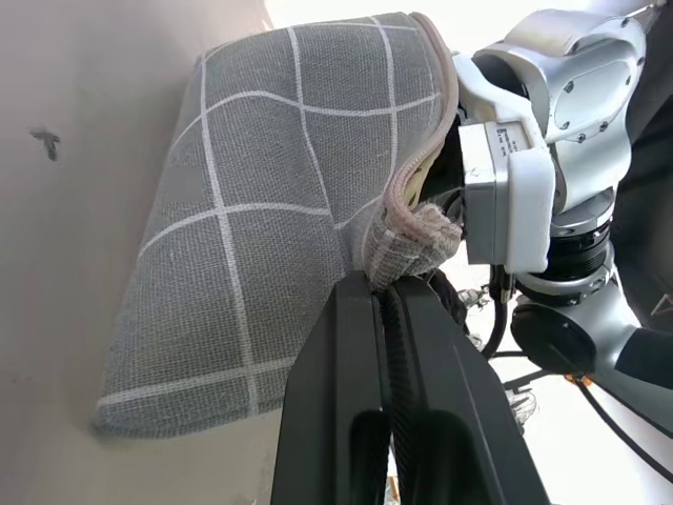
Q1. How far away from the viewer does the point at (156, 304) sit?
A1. 3.9 inches

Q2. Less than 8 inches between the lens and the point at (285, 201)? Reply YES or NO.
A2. YES

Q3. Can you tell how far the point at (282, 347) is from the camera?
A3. 3.9 inches

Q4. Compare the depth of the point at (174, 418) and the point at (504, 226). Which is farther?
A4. the point at (504, 226)

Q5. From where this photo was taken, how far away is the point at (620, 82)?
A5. 6.8 inches

